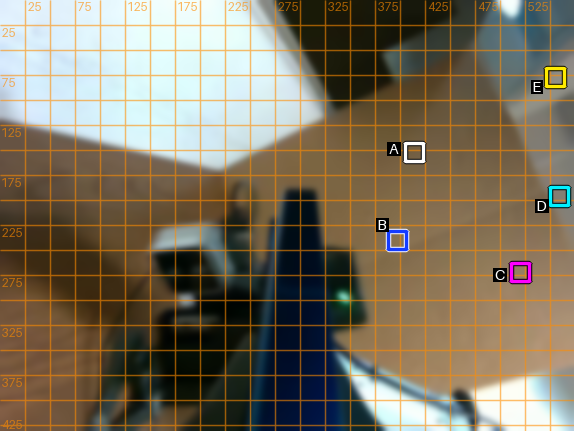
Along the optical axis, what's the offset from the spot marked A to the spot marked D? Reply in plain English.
That's about 2042 mm.
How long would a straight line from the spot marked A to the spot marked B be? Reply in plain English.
Around 231 mm.
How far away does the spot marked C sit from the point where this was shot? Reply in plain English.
The camera is 930 mm from the spot marked C.
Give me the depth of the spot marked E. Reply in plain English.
Roughly 2404 mm from the viewpoint.
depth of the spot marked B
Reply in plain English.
Its depth is about 1020 mm.
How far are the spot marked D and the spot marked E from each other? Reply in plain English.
Roughly 1073 mm in a straight line.
